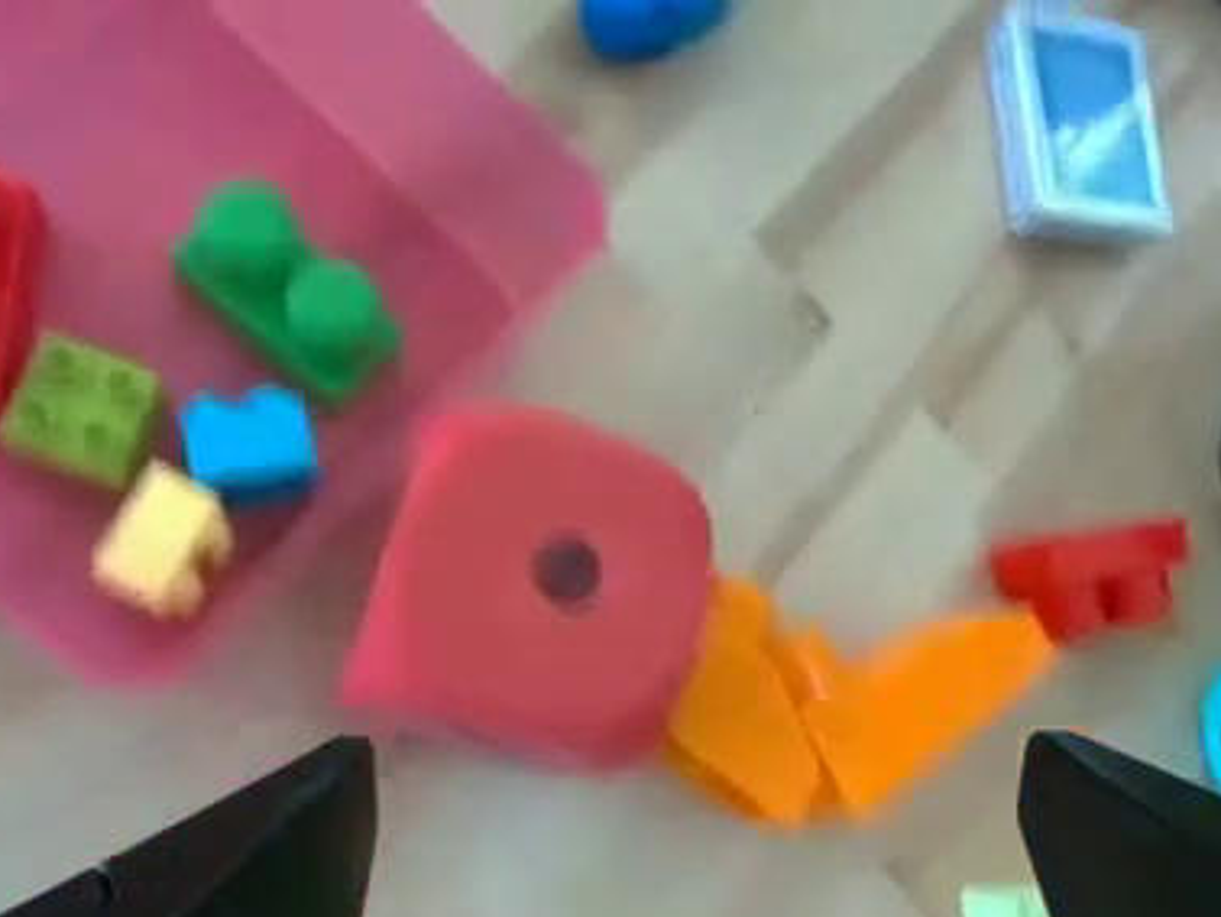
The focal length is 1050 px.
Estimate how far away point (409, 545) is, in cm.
24.6
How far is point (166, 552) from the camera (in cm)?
27.0
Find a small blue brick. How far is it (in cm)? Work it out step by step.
Pixel: (254, 432)
Opposite edges: (186, 443), (312, 443)
Size in pixels = 312 − 186 = 126 px
Physical size ≈ 3.3 cm
Distance from the camera = focal length × physical size / size in pixels = 1050 × 3.3 / 126 = 27.5 cm
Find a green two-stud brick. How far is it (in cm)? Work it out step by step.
Pixel: (79, 419)
Opposite edges: (60, 473), (107, 355)
Size in pixels = √((107 − 60)² + (473 − 355)²) = 127 px
Physical size ≈ 3.5 cm
Distance from the camera = focal length × physical size / size in pixels = 1050 × 3.5 / 127 = 28.9 cm
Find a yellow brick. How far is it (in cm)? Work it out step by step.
Pixel: (166, 539)
Opposite edges: (133, 602), (200, 487)
Size in pixels = √((200 − 133)² + (602 − 487)²) = 133 px
Physical size ≈ 3.4 cm
Distance from the camera = focal length × physical size / size in pixels = 1050 × 3.4 / 133 = 26.8 cm
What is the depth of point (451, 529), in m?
0.248
